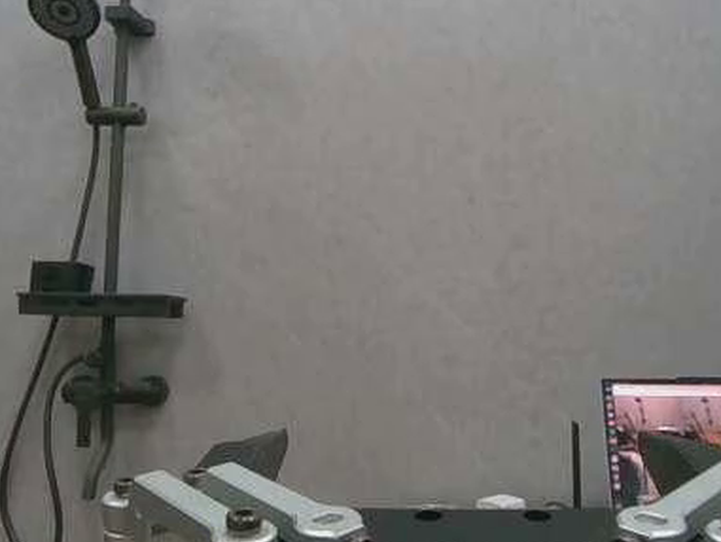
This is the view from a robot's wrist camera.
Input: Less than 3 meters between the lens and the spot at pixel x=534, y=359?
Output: Yep.
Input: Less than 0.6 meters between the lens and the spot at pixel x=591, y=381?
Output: Nope.
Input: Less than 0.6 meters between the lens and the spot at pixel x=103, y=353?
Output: Nope.
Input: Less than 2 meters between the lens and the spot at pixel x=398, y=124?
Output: Yep.
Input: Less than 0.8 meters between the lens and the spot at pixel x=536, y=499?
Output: Nope.
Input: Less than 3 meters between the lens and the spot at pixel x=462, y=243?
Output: Yep.
